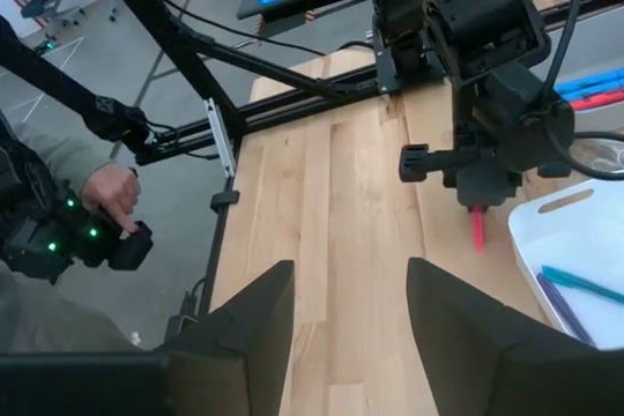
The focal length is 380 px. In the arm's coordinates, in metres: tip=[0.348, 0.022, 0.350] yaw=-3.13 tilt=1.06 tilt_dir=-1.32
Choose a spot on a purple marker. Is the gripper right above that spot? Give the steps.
Purple marker: pixel (579, 328)
Where the gripper would land: below the picture
Gap right in the picture ≈ 0.132 m
Gap up in the picture ≈ 0.083 m
Picture right, in the arm's axes = (cos(yaw), sin(yaw)) = (cos(-3.13), sin(-3.13)) = (-1.000, -0.012)
Picture up, in the arm's axes = (-sin(yaw), cos(yaw)) = (0.012, -1.000)
Move = gap right * picture right + gap up * picture up = 0.132 * (-1.000, -0.012) + 0.083 * (0.012, -1.000) = (-0.131, -0.085) m
Target = tip + move = (0.348, 0.022) + (-0.131, -0.085) = (0.217, -0.063) m
Length of the move = sqrt((-0.131)^2 + (-0.085)^2) = 0.156 m
Lined up (within 0.02 m)? 0.156 >= 0.02, so no
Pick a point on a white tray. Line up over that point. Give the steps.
White tray: pixel (613, 237)
Where the gripper would land: below the picture
Gap right in the picture ≈ 0.199 m
Gap up in the picture ≈ 0.177 m
Picture right, in the arm's axes = (cos(yaw), sin(yaw)) = (cos(-3.13), sin(-3.13)) = (-1.000, -0.012)
Picture up, in the arm's axes = (-sin(yaw), cos(yaw)) = (0.012, -1.000)
Move = gap right * picture right + gap up * picture up = 0.199 * (-1.000, -0.012) + 0.177 * (0.012, -1.000) = (-0.197, -0.179) m
Target = tip + move = (0.348, 0.022) + (-0.197, -0.179) = (0.151, -0.157) m
Length of the move = sqrt((-0.197)^2 + (-0.179)^2) = 0.266 m
Lined up already (within 0.02 m)? 0.266 >= 0.02, so no
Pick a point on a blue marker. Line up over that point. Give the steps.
Blue marker: pixel (561, 277)
Where the gripper would land: below the picture
Gap right in the picture ≈ 0.134 m
Gap up in the picture ≈ 0.138 m
Picture right, in the arm's axes = (cos(yaw), sin(yaw)) = (cos(-3.13), sin(-3.13)) = (-1.000, -0.012)
Picture up, in the arm's axes = (-sin(yaw), cos(yaw)) = (0.012, -1.000)
Move = gap right * picture right + gap up * picture up = 0.134 * (-1.000, -0.012) + 0.138 * (0.012, -1.000) = (-0.132, -0.140) m
Target = tip + move = (0.348, 0.022) + (-0.132, -0.140) = (0.216, -0.118) m
Length of the move = sqrt((-0.132)^2 + (-0.140)^2) = 0.192 m
Lined up already (within 0.02 m)? 0.192 >= 0.02, so no
